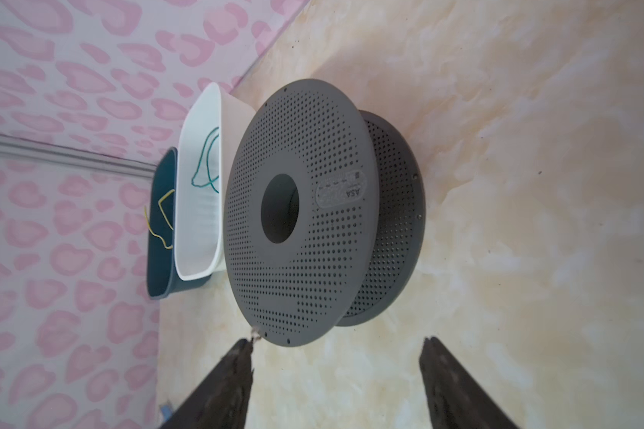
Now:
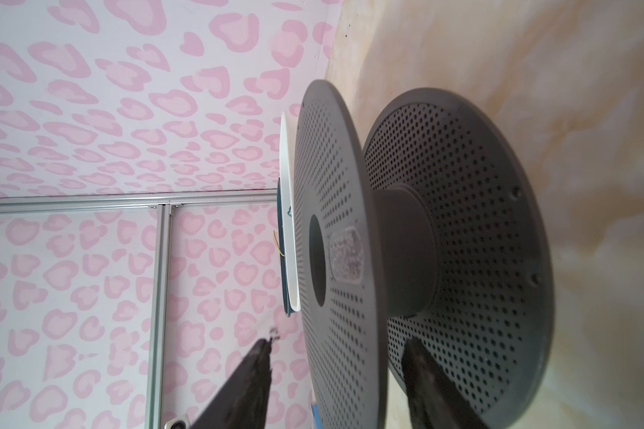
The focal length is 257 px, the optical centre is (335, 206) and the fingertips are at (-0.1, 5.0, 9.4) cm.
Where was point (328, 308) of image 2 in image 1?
[303, 234]
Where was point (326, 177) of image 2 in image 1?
[323, 143]
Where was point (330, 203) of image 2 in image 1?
[325, 160]
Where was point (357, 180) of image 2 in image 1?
[371, 144]
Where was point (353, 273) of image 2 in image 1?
[351, 196]
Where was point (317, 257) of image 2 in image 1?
[269, 210]
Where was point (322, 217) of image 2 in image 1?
[306, 171]
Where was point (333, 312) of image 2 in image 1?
[313, 232]
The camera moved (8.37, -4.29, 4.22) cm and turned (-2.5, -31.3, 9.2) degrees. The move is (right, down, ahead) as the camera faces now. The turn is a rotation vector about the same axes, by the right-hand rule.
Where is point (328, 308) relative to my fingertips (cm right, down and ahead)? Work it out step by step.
In image 1: (303, 234)
Lens distortion: small
Without the rotation = (303, 234) rotated by (2.5, 31.3, -9.2) degrees = (454, 217)
Parallax in x = 454 - 328 = 126 px
Pixels from centre = 454 - 335 = 119 px
Depth = (focal length * move right - pixels from centre * move ahead) / parallax = (257 * 8.37 - 119 * 4.22) / 126 = (2151.09 - 502.18) / 126 = 1648.91 / 126 = 13.1 cm
Right of the camera ≈ -0.4 cm
Down from the camera ≈ 4.9 cm
From the fingertips = (right, down, depth) - fingertips = (-0.4, 4.9, 13.1) - (-0.1, 5.0, 9.4) = (-0.3, -0.1, 3.7) cm
Would the fingertips close on that exact spot? no
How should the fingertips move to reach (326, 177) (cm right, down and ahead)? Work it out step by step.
In image 1: (323, 143)
Lens distortion: small
Without the rotation = (323, 143) rotated by (2.5, 31.3, -9.2) degrees = (462, 113)
Parallax in x = 462 - 326 = 136 px
Pixels from centre = 462 - 335 = 127 px
Depth = (focal length * move right - pixels from centre * move ahead) / parallax = (257 * 8.37 - 127 * 4.22) / 136 = (2151.09 - 535.94) / 136 = 1615.15 / 136 = 11.9 cm
Right of the camera = (x - centre x) * depth / focal length = (326 - 335) * 11.9 / 257 = -0.4 cm
Down from the camera = (y - centre y) * depth / focal length = (177 - 206) * 11.9 / 257 = -1.3 cm
From the fingertips = (right, down, depth) - fingertips = (-0.4, -1.3, 11.9) - (-0.1, 5.0, 9.4) = (-0.3, -6.3, 2.5) cm
Would the fingertips close on that exact spot? no
